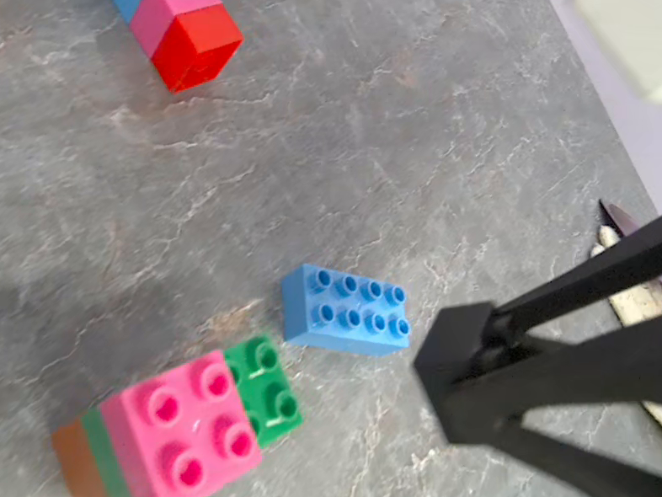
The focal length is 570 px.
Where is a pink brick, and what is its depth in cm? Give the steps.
Pixel: (179, 425)
Edge pixels: (120, 465), (245, 412)
Size in pixels = √((245 - 120)² + (465 - 412)²) = 136 px
Actual size ≈ 3.5 cm
Distance from the camera = focal length × actual size / size in pixels = 570 × 3.5 / 136 = 14.7 cm
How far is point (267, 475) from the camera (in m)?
0.245
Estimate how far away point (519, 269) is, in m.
0.400
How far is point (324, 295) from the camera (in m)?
0.270
